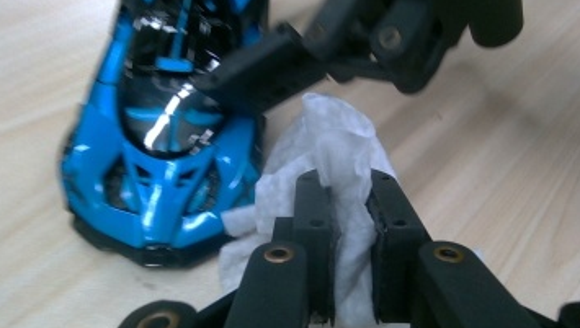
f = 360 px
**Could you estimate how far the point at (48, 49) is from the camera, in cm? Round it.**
Around 18 centimetres.

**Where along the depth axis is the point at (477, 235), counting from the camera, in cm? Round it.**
Around 15 centimetres.

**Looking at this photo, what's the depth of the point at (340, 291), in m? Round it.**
Around 0.08 metres.

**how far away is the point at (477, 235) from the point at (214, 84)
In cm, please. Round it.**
Around 12 centimetres.

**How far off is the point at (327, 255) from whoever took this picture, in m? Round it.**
Around 0.07 metres.

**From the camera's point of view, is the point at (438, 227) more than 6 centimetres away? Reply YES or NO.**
YES.

